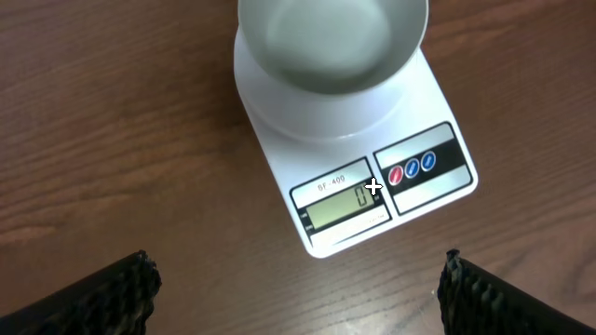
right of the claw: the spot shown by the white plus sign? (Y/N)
Y

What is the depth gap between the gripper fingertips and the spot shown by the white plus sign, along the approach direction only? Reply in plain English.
In the gripper's forward direction, the gap from the tips to the spot shown by the white plus sign measures 14.1 cm.

